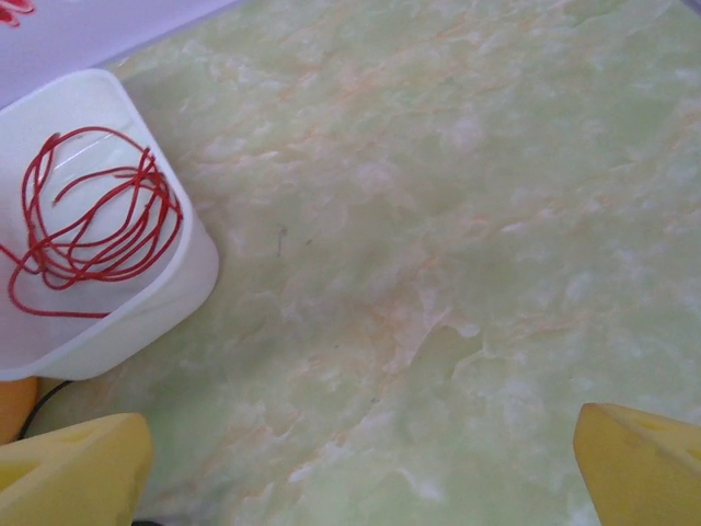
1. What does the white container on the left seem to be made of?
plastic
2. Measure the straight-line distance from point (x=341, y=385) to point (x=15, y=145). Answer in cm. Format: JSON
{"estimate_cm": 34.9}
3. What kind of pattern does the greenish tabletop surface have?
marbled, stone-like swirls
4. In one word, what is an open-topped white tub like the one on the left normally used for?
storage
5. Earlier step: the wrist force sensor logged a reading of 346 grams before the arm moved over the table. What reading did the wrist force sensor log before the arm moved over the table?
346 grams
